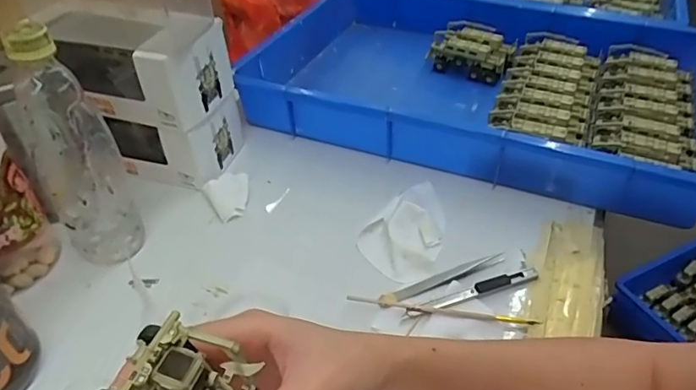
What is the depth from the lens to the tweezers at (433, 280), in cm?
47.7
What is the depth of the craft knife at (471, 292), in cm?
46.5
